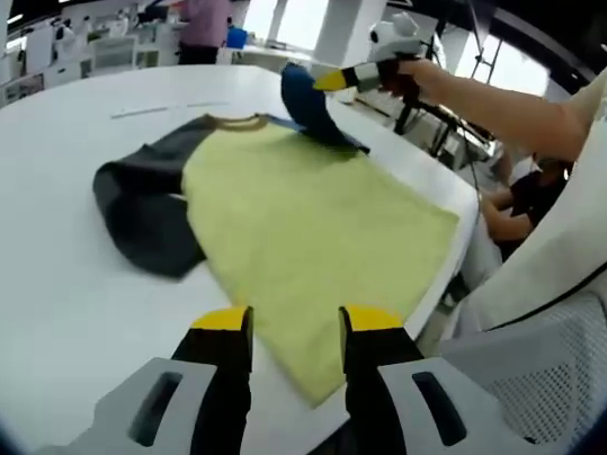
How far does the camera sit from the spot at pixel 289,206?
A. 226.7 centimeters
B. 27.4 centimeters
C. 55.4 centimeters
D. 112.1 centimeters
B
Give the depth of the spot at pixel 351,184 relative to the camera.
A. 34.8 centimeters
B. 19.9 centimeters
A
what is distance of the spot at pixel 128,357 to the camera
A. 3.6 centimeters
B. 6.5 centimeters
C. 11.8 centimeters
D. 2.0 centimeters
C
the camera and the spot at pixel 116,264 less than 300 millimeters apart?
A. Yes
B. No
A
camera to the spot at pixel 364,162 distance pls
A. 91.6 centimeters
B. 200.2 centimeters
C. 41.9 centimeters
C
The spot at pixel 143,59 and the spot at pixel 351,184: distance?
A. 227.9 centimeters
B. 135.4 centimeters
A
